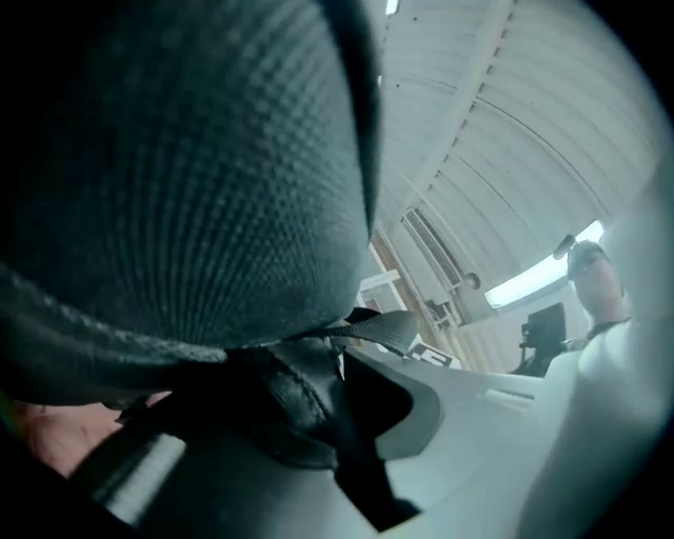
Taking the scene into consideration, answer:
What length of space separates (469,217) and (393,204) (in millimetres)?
1556

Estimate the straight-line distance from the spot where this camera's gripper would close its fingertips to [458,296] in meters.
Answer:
2.592

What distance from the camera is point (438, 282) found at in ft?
6.335

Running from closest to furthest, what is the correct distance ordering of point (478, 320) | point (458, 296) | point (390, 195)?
point (478, 320), point (458, 296), point (390, 195)

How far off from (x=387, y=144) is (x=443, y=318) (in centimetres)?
305.7

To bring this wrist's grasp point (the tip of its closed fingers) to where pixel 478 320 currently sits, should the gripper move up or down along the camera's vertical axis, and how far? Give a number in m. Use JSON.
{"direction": "down", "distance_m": 0.636}

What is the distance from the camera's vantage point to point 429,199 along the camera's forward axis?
2029 mm

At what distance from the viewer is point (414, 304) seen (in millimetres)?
2377

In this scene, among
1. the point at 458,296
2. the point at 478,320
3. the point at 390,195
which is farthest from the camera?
the point at 390,195

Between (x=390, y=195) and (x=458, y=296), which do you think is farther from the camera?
(x=390, y=195)

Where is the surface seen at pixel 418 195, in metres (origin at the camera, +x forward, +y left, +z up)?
(2.055, -1.212, 1.100)

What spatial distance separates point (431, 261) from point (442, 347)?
4.221 feet

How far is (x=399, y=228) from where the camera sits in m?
2.422

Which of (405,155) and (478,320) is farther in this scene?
(405,155)

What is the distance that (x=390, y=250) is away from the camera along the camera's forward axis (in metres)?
2.789

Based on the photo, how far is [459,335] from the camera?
2.022 metres

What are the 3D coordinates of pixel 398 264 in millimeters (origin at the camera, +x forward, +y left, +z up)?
(2628, -1078, 90)

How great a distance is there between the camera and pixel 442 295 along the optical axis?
189.3 centimetres

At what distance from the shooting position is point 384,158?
2594mm

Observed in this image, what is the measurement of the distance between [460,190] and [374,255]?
1.367m

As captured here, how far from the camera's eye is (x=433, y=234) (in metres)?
2.153

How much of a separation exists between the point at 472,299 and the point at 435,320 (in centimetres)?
59.6

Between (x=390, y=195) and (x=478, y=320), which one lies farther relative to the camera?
(x=390, y=195)

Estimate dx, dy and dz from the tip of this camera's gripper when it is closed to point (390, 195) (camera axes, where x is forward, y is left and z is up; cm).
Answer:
(274.5, -105.2, 152.0)

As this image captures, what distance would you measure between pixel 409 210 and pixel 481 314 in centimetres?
179.0

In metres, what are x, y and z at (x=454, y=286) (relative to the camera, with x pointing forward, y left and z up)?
(1.714, -1.479, -0.212)
